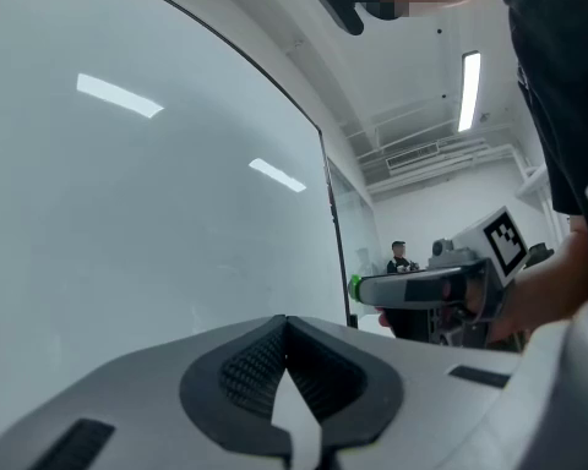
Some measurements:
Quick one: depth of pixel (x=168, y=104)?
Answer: 163mm
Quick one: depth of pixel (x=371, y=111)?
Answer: 2332mm
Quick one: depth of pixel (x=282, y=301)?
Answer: 262mm
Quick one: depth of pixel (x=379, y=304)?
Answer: 164mm
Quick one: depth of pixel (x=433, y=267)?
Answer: 205mm
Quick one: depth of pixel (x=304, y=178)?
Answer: 401mm
